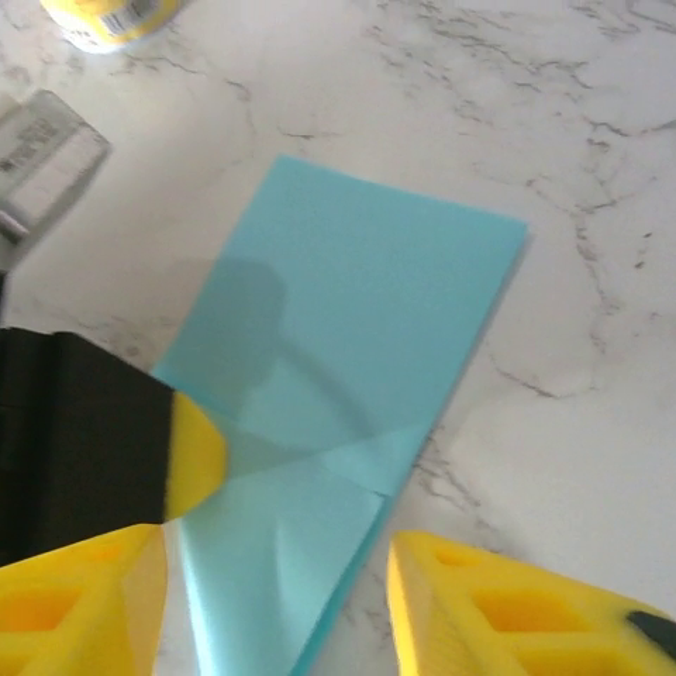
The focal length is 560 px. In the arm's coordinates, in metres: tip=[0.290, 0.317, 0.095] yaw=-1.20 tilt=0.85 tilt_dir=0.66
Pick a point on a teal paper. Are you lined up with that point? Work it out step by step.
Teal paper: at (330, 331)
Spot straight below the gripper: (363, 558)
Error right in the picture ≈ -0.007 m
Error up in the picture ≈ 0.073 m
Picture right, in the arm's axes = (cos(yaw), sin(yaw)) = (cos(-1.20), sin(-1.20)) = (0.362, -0.932)
Picture up, in the arm's axes = (-sin(yaw), cos(yaw)) = (0.932, 0.362)
Move = error right × picture right + error up × picture up = -0.007 × (0.362, -0.932) + 0.073 × (0.932, 0.362) = (0.066, 0.033) m
Goal = tip + move = (0.290, 0.317) + (0.066, 0.033) = (0.356, 0.350) m
Distance to move = √(0.066² + 0.033²) = 0.074 m
Lined up (within 0.02 m)? 0.074 ≥ 0.02, so no
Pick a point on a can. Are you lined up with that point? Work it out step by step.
Can: at (99, 27)
Spot straight below the gripper: (363, 558)
Error right in the picture ≈ -0.107 m
Error up in the picture ≈ 0.230 m
Picture right, in the arm's axes = (cos(yaw), sin(yaw)) = (cos(-1.20), sin(-1.20)) = (0.362, -0.932)
Picture up, in the arm's axes = (-sin(yaw), cos(yaw)) = (0.932, 0.362)
Move = error right × picture right + error up × picture up = -0.107 × (0.362, -0.932) + 0.230 × (0.932, 0.362) = (0.176, 0.183) m
Goal = tip + move = (0.290, 0.317) + (0.176, 0.183) = (0.466, 0.500) m
Distance to move = √(0.176² + 0.183²) = 0.254 m
Lined up (within 0.02 m)? 0.254 ≥ 0.02, so no
